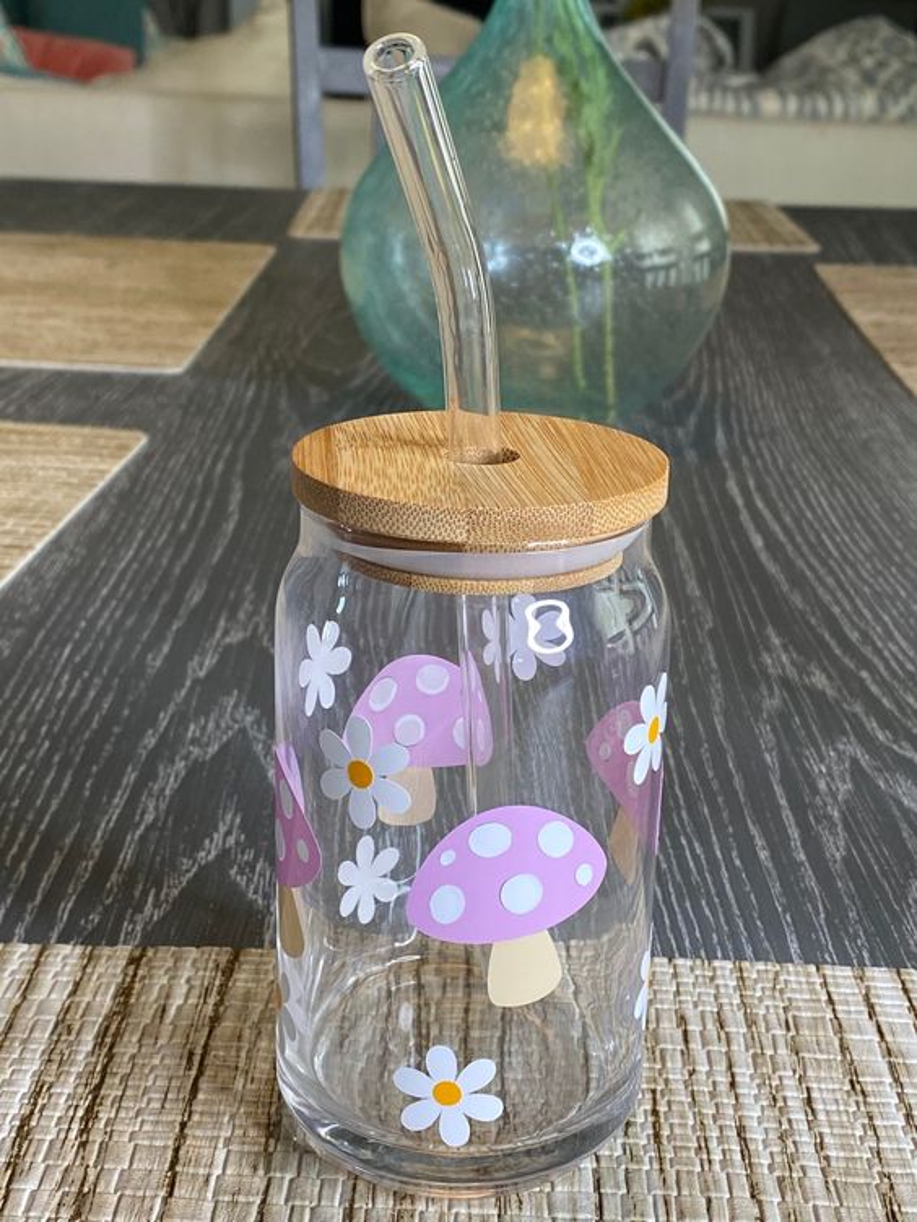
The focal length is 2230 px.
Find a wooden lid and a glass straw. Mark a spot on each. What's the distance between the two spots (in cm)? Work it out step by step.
Wooden lid: pixel (478, 496), depth ≈ 39.5 cm
Glass straw: pixel (441, 239), depth ≈ 43.3 cm
Offset across the image ≈ 5.2 cm
Depth offset = 43.3 - 39.5 = 3.8 cm
Straight-line distance = √(offset across the image² + depth offset²) = √(5.2² + 3.8²) = 6.4 cm
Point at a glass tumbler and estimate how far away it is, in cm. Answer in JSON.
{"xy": [470, 797], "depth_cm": 44.6}
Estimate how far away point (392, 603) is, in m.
0.435
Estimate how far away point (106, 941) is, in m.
0.496
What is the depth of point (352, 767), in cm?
42.3
